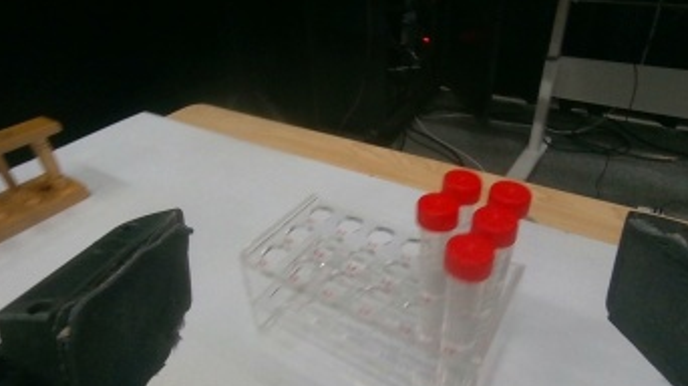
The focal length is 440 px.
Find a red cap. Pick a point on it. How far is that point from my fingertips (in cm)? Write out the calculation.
Where the fingertips would meet: pixel (388, 227), depth ≈ 11.2 cm
Red cap: pixel (471, 254), depth ≈ 18.2 cm
Ahead = object depth - fingertip depth = 18.2 - 11.2 = 7.0 cm
Right of the fingertips ≈ 4.0 cm
Down from the fingertips ≈ 1.5 cm
Total distance = sqrt(ahead^2 + right^2 + down^2) = sqrt(7.0^2 + 4.0^2 + 1.5^2) = 8.2 cm
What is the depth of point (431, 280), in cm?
23.6
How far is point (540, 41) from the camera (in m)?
1.940
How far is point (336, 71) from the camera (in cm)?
159.5
